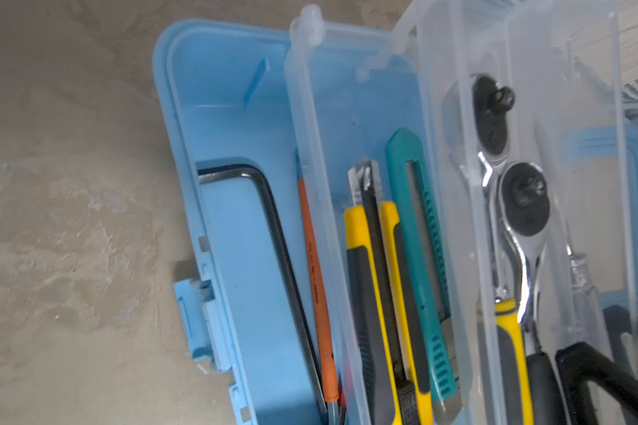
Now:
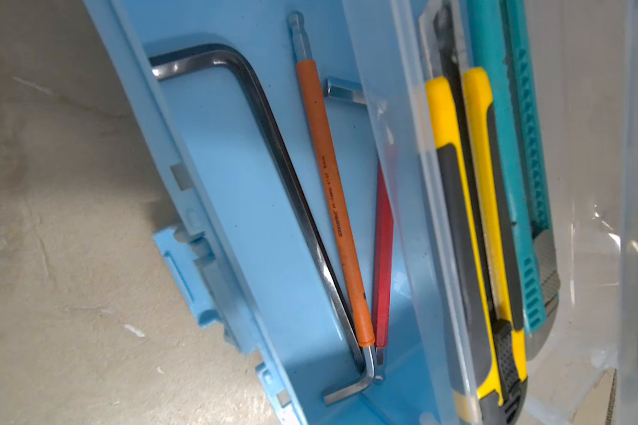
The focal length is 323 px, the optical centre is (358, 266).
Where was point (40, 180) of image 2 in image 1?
[164, 264]
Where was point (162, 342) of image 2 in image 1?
[219, 380]
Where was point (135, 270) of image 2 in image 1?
hidden
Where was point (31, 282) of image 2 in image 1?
[147, 330]
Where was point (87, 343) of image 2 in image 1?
[172, 375]
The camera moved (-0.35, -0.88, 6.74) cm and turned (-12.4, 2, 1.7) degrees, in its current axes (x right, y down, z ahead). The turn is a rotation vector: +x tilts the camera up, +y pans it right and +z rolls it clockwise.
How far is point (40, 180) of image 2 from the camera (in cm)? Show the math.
In image 1: (164, 264)
Lens distortion: small
With the camera's turn undone = (164, 264) rotated by (12.4, -2, -1.7) degrees = (142, 198)
Disparity in x = 142 − 40 = 102 px
Pixels from centre = 142 − 358 = -216 px
Depth = (focal length × move right − pixels from centre × move ahead) ÷ disparity = (323 × (-0.35) − (-216) × 6.74) ÷ 102 = (-113.05 − (-1455.84)) ÷ 102 = 1342.79 ÷ 102 = 13.2 cm
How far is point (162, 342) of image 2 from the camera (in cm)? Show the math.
In image 1: (219, 380)
Lens distortion: small, but non-square pixels can throw off triangulation
Depth by eye ≈ 16.2 cm
